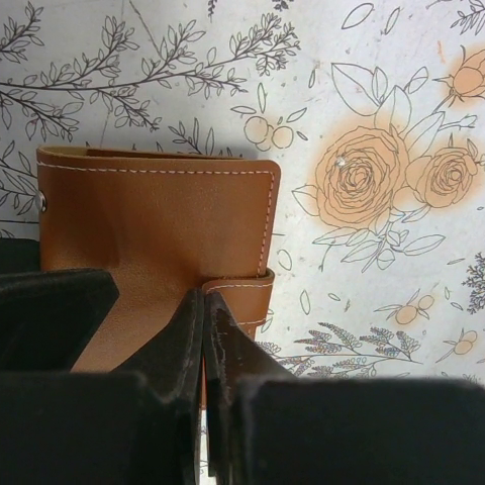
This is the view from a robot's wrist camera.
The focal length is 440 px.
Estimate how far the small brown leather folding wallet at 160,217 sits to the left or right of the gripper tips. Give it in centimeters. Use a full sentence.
The lateral offset of the small brown leather folding wallet at 160,217 from the gripper fingertips is 1.4 cm to the left.
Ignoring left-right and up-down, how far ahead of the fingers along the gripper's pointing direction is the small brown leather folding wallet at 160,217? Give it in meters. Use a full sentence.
The small brown leather folding wallet at 160,217 lies ahead of the gripper tips, along the gripper axis, by 0.015 m.
